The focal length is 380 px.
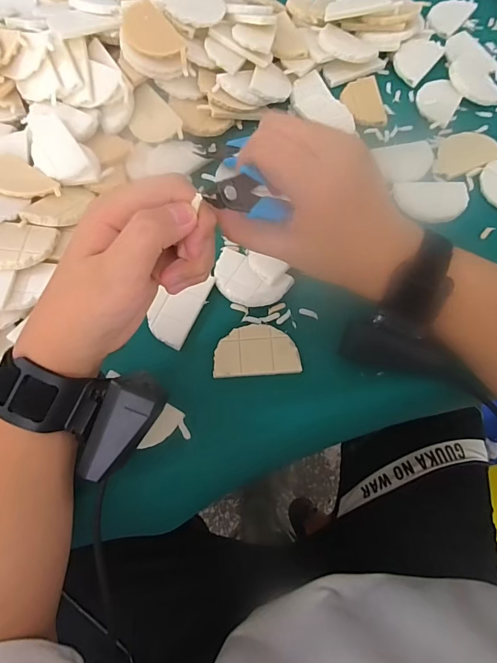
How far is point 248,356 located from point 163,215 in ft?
0.48

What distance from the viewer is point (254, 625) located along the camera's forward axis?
334 millimetres

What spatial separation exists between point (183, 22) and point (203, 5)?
3.5 cm

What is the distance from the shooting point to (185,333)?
315 mm

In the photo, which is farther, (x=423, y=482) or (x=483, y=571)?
(x=423, y=482)

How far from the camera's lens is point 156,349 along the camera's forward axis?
309 millimetres

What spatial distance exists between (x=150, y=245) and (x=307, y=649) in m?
0.31

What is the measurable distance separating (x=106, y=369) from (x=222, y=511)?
0.78 metres

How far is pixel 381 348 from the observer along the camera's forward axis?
0.29 metres

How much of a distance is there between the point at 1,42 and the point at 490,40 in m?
0.53

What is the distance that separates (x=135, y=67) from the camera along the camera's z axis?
1.227ft

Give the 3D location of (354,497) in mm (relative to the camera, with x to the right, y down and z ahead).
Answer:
(142, 222, 508)

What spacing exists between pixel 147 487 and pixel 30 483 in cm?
8.5

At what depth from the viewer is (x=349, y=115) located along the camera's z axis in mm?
405

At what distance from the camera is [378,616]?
0.942ft

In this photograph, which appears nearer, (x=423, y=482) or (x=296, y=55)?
(x=296, y=55)

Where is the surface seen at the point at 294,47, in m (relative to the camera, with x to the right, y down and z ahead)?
(0.050, -0.310, 0.424)

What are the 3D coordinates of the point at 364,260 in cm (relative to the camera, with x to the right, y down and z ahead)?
(7.4, -4.5, 24.5)

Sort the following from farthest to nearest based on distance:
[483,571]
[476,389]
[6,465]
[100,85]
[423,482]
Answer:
[423,482]
[483,571]
[100,85]
[476,389]
[6,465]

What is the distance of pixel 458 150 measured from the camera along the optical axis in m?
0.38

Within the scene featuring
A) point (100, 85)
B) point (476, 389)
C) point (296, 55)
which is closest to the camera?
point (476, 389)

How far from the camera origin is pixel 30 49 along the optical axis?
364 mm

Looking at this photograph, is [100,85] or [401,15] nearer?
[100,85]
